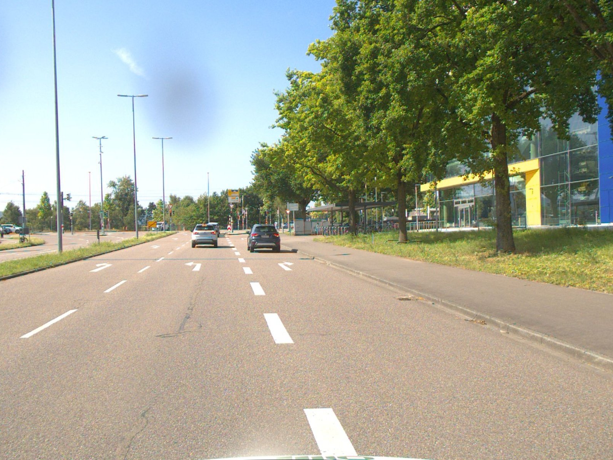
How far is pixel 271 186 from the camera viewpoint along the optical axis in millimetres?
67484

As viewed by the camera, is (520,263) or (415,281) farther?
(520,263)

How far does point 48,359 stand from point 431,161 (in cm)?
1875

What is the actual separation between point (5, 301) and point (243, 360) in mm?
7789

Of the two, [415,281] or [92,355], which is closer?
[92,355]

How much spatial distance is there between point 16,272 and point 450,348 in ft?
50.9

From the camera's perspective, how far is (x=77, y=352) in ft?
24.5

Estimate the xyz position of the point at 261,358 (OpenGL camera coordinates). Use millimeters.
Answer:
(-519, -1413, -7150)

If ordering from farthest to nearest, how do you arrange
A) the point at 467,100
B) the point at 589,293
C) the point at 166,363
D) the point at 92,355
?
the point at 467,100
the point at 589,293
the point at 92,355
the point at 166,363

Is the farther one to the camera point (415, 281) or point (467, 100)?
point (467, 100)

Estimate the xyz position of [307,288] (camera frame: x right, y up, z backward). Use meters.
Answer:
(0.03, -1.37, -15.29)

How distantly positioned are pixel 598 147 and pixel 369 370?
4075 centimetres

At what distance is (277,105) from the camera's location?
47.4 meters

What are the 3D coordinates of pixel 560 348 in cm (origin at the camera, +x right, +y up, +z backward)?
(322, -143, -793)

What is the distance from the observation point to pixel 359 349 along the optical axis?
307 inches

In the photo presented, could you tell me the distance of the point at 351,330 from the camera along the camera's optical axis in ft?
30.1

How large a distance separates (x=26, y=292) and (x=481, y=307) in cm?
1037

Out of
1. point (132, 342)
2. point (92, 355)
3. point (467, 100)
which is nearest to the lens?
point (92, 355)

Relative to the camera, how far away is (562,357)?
7344 millimetres

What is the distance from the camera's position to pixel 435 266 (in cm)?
1934

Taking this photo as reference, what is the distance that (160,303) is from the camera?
1220cm

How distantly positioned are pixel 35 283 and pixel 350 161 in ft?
64.4

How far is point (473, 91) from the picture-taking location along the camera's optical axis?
1994 centimetres
